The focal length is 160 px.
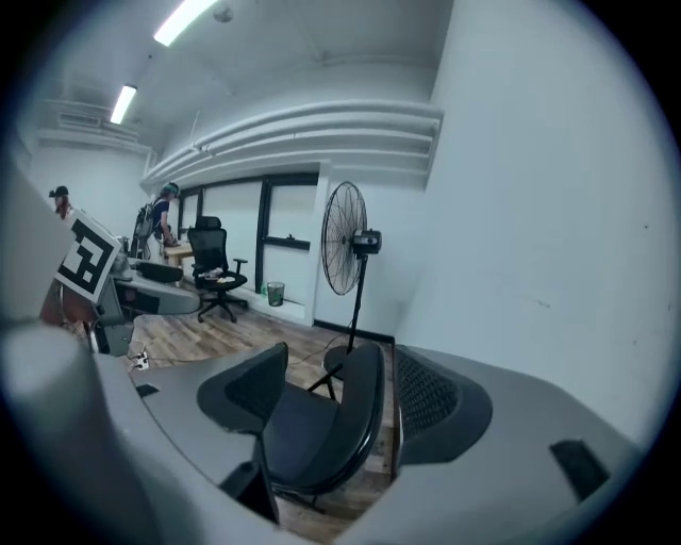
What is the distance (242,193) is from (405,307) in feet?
8.871

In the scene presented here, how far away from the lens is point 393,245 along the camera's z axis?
4.879 feet

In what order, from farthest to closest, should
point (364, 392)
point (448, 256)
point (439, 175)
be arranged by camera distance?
point (439, 175)
point (448, 256)
point (364, 392)

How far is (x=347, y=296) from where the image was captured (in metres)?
1.690

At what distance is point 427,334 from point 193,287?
331.3cm

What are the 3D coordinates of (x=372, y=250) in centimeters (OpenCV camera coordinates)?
(22.5, -12.7, 107.1)

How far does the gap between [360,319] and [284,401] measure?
4.157 ft

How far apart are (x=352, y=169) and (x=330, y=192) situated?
32.1cm

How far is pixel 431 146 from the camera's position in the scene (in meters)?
1.121

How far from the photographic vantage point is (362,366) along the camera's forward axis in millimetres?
395

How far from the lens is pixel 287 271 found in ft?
7.009

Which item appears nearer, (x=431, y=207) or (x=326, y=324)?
(x=431, y=207)

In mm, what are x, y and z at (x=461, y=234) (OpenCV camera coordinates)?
(532, -152, 599)

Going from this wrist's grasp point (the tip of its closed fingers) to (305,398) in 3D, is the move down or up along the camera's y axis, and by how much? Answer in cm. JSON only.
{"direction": "down", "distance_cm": 49.0}

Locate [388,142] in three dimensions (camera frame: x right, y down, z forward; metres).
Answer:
(0.468, -1.214, 1.262)

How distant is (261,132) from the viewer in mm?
1216

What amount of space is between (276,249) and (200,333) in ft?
4.541

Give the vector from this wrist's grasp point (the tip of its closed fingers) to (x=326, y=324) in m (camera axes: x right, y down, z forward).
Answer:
(-0.152, 0.586, 1.705)

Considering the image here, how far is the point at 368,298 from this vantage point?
1635 mm

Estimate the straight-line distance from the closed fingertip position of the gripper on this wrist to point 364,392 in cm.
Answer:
31.2

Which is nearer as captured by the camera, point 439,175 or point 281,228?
point 439,175

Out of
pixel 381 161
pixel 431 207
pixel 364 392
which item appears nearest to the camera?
pixel 364 392

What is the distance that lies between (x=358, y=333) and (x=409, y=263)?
3.082 feet

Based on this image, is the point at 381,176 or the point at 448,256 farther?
the point at 381,176

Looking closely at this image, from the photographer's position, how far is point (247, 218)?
215.8cm

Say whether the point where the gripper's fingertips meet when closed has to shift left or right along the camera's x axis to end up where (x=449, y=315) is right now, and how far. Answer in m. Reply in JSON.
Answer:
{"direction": "right", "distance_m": 0.468}

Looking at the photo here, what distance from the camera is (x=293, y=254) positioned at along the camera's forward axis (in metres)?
2.073
